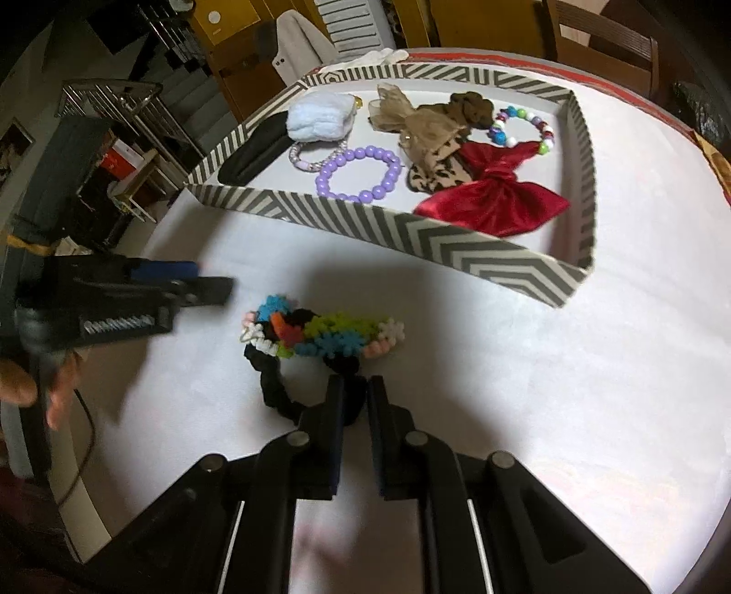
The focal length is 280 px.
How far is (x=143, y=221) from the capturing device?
218.6 cm

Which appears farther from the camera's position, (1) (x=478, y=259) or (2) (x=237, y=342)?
(2) (x=237, y=342)

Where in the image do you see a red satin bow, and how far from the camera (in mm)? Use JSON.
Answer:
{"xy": [494, 196], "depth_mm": 128}

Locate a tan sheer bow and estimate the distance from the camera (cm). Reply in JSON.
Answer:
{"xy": [411, 123], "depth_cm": 16.4}

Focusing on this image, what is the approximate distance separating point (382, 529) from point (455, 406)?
67 mm

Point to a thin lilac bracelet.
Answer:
(308,160)

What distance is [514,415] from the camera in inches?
4.11

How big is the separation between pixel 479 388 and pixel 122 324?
0.161 meters

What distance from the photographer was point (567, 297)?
0.103 metres

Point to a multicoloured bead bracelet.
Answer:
(525, 130)

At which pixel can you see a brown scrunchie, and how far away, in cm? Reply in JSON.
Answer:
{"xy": [470, 109], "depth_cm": 16.7}

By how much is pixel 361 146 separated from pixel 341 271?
5.01 inches

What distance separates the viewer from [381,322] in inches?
5.35

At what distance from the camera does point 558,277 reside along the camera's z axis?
96 mm

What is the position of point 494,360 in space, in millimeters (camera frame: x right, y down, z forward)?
(66, 22, 118)

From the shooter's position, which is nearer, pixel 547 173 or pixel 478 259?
pixel 478 259

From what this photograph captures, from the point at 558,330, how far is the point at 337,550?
0.153m

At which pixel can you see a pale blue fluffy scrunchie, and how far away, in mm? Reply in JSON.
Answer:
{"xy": [317, 119], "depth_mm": 185}

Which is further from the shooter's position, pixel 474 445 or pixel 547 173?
pixel 547 173

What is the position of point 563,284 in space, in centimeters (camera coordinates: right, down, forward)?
(9.3, -1.2, 9.7)

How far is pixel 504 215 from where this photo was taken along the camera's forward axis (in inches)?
4.84

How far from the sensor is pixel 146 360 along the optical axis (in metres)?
0.191

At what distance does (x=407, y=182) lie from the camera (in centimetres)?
17.7
